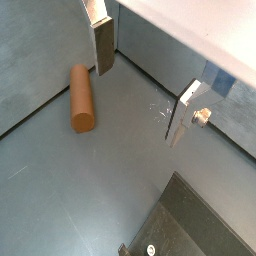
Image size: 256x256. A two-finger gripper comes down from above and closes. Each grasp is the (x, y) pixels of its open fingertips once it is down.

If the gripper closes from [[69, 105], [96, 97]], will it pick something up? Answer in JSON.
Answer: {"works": true}

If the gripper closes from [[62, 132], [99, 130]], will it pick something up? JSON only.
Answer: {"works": false, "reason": "slips"}

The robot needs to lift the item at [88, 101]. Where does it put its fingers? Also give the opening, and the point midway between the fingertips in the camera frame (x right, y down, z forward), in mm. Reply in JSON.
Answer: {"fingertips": [[67, 104], [98, 97]], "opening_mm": 60, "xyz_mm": [-82, -41, 307]}

